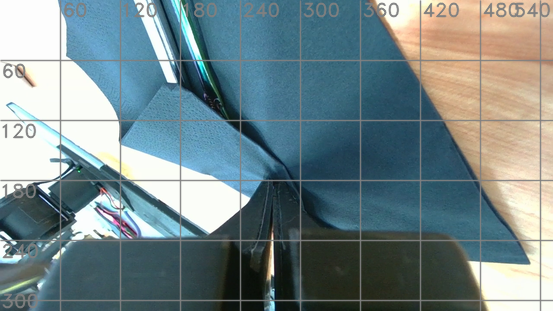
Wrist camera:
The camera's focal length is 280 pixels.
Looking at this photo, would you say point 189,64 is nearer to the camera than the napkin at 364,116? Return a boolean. False
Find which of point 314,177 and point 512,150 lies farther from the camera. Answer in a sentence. It would be point 314,177.
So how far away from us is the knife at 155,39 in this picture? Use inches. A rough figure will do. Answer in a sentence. I'd estimate 5 in.
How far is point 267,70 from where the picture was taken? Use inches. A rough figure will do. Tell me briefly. Around 4 in.
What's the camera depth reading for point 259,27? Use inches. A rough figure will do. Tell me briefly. Close to 4 in.
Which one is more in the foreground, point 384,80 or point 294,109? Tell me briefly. Going with point 384,80.
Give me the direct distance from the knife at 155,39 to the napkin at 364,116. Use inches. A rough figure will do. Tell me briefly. Roughly 4 in in a straight line.
